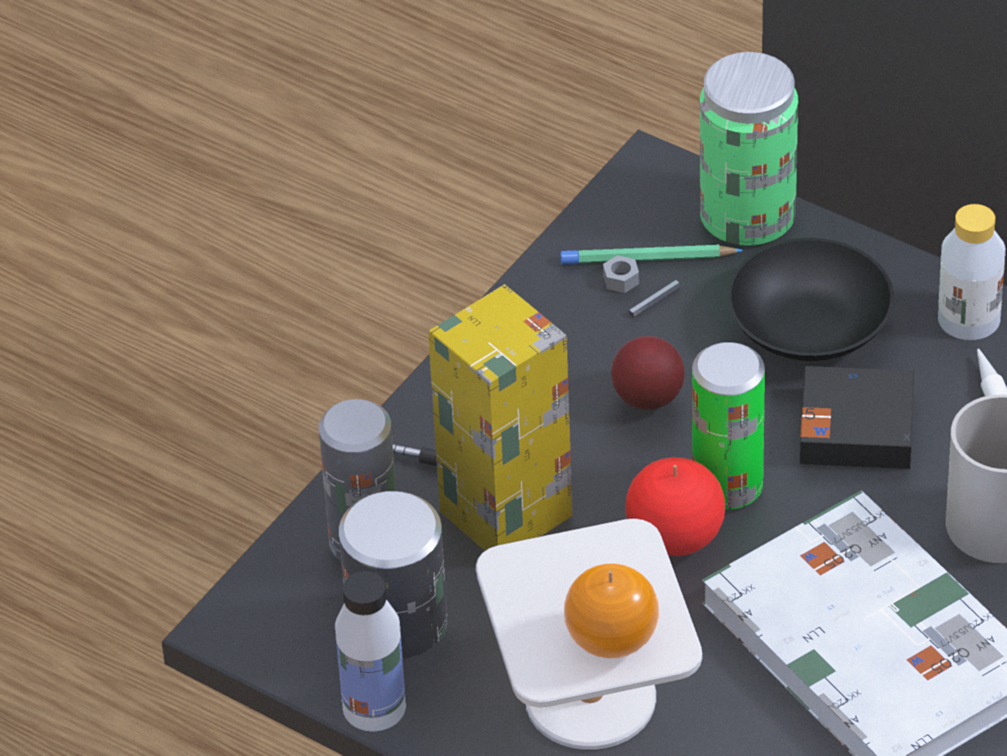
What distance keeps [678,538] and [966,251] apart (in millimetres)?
338

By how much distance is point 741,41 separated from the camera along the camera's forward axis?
4847 mm

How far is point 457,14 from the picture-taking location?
4.894m

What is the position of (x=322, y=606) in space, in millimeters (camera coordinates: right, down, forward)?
(-134, 169, 3214)

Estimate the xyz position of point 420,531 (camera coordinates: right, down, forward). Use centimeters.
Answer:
(-5.9, 11.0, 311.5)

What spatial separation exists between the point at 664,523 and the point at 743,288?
28.2 cm

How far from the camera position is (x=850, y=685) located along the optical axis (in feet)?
10.205

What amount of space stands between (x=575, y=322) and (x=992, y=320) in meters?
0.326

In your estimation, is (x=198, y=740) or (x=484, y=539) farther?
(x=198, y=740)

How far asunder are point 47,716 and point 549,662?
1264mm

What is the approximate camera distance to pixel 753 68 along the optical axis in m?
3.390

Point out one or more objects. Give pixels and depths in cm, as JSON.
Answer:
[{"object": "ball", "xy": [648, 373], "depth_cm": 330.2}, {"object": "bottle", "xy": [972, 275], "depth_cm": 333.3}]

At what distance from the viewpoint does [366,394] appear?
14.722 ft

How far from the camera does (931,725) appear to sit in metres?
3.083

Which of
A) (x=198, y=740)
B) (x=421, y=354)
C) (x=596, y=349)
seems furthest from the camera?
(x=421, y=354)

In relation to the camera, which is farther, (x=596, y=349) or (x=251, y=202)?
(x=251, y=202)

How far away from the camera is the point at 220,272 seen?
181.86 inches

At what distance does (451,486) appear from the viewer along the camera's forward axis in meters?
3.238
